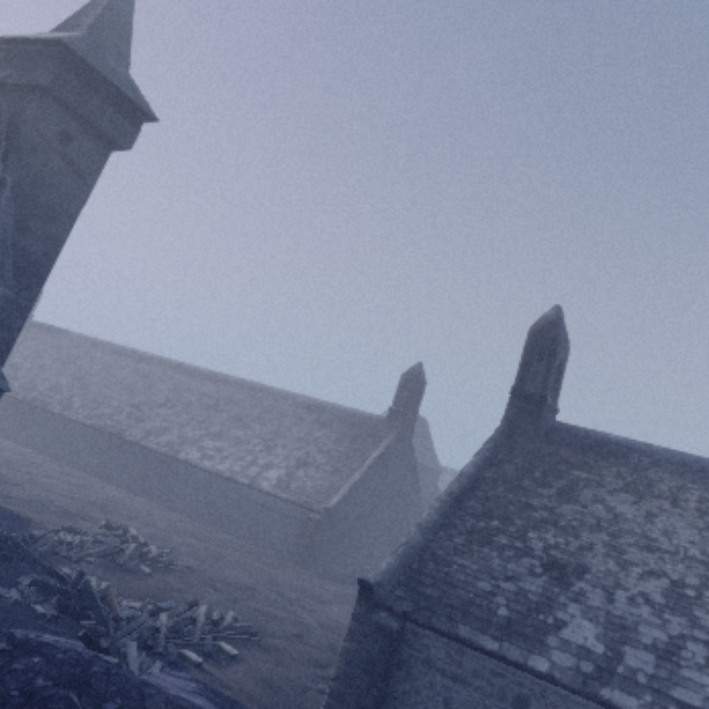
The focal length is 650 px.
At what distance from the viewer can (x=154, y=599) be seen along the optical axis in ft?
72.9

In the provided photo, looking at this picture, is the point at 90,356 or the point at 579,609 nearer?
the point at 579,609

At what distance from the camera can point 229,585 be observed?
27.1 meters

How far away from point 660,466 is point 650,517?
8.12ft

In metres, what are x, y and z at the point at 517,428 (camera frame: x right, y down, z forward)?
(5.59, 2.43, 21.87)

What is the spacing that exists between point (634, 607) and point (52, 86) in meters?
22.6

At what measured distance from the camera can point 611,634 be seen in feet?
48.9

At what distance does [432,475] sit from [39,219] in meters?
49.8

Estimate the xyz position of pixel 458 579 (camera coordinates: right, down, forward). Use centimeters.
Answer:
(271, 558, 1686)

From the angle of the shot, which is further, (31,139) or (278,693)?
(31,139)

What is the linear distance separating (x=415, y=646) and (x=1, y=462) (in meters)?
31.5

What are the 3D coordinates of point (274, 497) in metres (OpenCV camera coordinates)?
(-4.18, 7.79, 38.04)

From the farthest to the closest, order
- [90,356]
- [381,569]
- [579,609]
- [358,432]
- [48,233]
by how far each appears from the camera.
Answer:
[90,356] > [358,432] > [48,233] > [381,569] > [579,609]

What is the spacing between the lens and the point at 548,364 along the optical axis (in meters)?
22.1

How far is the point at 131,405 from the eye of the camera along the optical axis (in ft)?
159

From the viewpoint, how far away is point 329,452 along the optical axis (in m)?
40.9

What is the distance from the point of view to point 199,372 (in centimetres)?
5222

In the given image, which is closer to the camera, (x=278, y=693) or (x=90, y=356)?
(x=278, y=693)

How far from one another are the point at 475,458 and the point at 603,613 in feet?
20.6

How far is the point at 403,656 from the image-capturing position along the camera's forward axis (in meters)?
16.1

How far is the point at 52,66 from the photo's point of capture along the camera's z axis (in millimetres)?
21132

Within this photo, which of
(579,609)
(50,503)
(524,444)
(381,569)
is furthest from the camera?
(50,503)

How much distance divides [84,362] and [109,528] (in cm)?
3015
